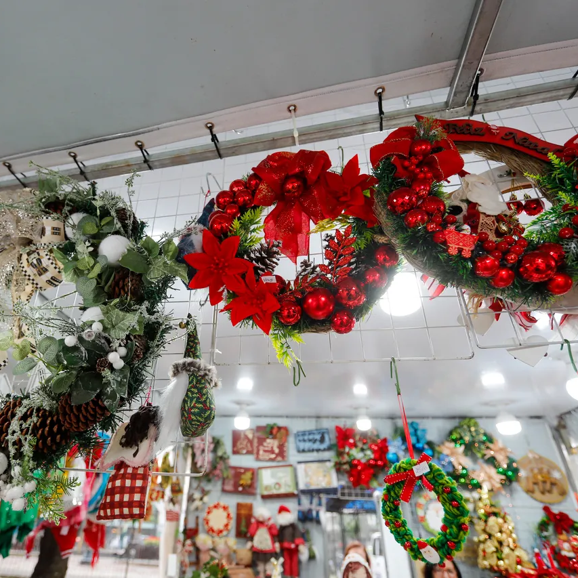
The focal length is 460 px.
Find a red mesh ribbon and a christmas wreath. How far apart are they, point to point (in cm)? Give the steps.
Red mesh ribbon: pixel (291, 206), depth ≈ 79.2 cm
Christmas wreath: pixel (287, 232), depth ≈ 78.1 cm
Offset in the image plane ≈ 4.7 cm
Depth offset = 79.2 - 78.1 = 1.1 cm
Straight-line distance = √(offset in the image plane² + depth offset²) = √(4.7² + 1.1²) = 4.8 cm
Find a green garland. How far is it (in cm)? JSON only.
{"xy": [450, 513], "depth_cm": 80.3}
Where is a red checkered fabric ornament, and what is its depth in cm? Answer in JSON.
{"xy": [126, 493], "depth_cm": 84.8}
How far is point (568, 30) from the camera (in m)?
0.82
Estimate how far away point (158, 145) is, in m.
1.08
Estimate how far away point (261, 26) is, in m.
0.84
